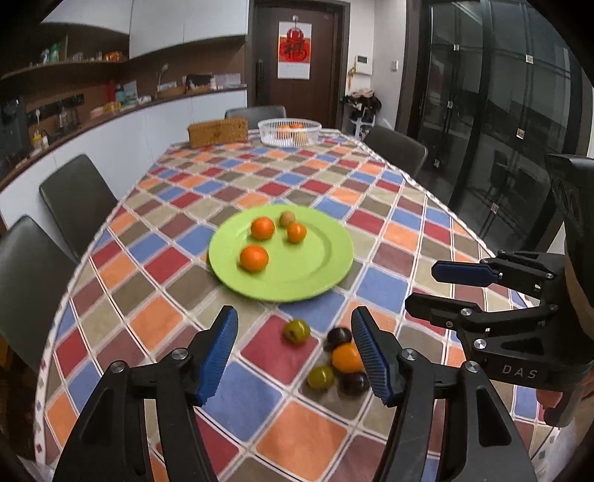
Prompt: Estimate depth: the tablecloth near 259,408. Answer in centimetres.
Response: 18.9 centimetres.

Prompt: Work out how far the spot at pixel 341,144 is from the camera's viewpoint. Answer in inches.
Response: About 34.7 inches.

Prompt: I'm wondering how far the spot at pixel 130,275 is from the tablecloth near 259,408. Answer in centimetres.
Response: I'd say 29.4 centimetres.

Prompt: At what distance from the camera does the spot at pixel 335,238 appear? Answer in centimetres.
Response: Looks like 37.0 centimetres.

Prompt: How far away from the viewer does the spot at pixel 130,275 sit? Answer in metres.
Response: It's about 0.310 metres away.

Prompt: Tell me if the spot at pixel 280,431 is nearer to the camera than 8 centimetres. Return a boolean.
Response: False

